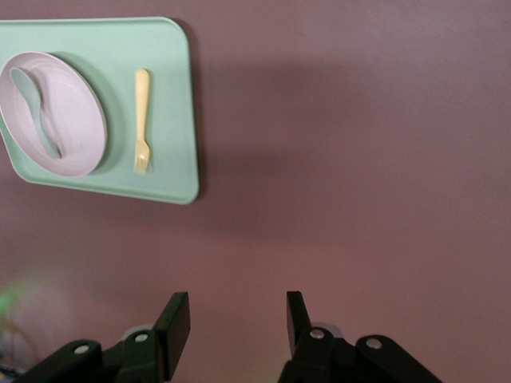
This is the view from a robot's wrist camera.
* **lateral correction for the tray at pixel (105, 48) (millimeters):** 202 left
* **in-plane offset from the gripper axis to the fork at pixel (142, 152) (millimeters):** 167 left and 86 up
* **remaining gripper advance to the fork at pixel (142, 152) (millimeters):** 335
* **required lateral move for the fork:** left
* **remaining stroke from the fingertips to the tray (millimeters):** 302
